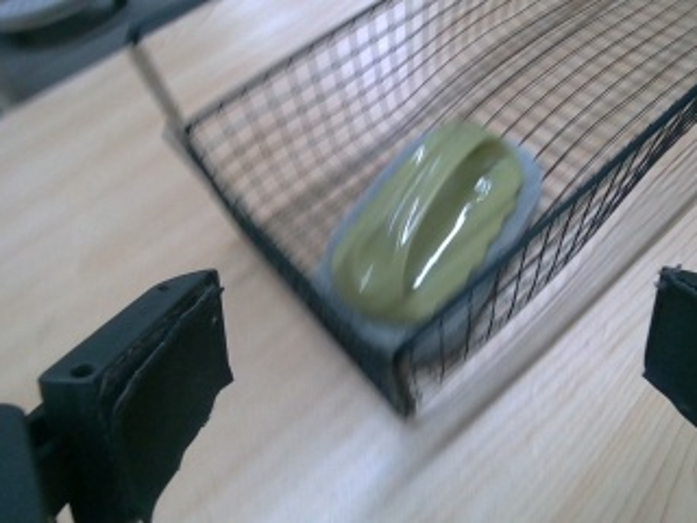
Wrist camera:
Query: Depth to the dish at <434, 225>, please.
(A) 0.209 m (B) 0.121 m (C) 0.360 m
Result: (A)
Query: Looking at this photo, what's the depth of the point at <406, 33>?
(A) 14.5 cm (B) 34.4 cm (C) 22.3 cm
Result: (B)
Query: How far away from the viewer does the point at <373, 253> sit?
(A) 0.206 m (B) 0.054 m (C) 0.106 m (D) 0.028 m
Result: (A)
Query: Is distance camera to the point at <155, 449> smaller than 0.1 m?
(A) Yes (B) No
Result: (A)
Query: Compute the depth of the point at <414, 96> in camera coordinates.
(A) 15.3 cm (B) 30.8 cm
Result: (B)
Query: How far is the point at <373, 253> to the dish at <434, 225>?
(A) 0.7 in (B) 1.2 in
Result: (B)
